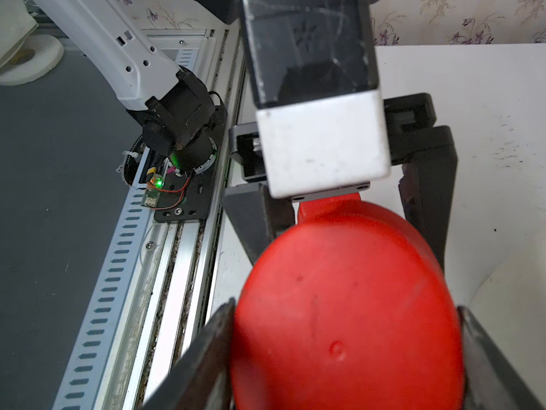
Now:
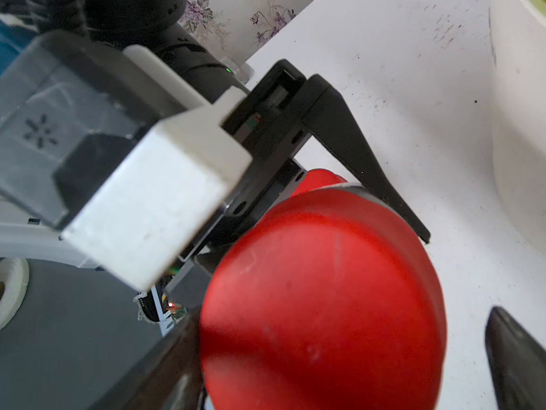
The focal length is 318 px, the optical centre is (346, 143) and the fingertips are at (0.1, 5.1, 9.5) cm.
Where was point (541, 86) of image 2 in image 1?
out of view
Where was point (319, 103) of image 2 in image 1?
[435, 151]
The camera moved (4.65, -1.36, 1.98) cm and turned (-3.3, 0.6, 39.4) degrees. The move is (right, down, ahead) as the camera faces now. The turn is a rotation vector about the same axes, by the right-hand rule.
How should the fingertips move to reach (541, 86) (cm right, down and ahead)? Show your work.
Same point in image 1: out of view, so can't triangulate
Estimated depth ≈ 14.6 cm
Right of the camera ≈ 9.0 cm
Down from the camera ≈ -2.4 cm
Offset = (right, down, depth) - fingertips = (9.0, -2.4, 14.6) - (0.1, 5.1, 9.5) = (8.9, -7.5, 5.1) cm
Is that point where the fingertips would close? no
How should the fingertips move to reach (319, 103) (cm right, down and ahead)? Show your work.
Same point in image 1: (435, 151)
Lens distortion: small
Corrected for the turn = (435, 151) rotated by (3.3, -0.6, -39.4) degrees = (411, 77)
Parallax in x = 411 - 319 = 92 px
Pixels from centre = 411 - 346 = 65 px
Depth = (focal length × move right - pixels from centre × move ahead) / parallax = (318 × 4.65 - 65 × 1.98) / 92 = (1478.7 - 128.7) / 92 = 1350 / 92 = 14.7 cm
Right of the camera ≈ -1.3 cm
Down from the camera ≈ -1.7 cm
Offset = (right, down, depth) - fingertips = (-1.3, -1.7, 14.7) - (0.1, 5.1, 9.5) = (-1.4, -6.8, 5.2) cm
Is that point where the fingertips would close? no
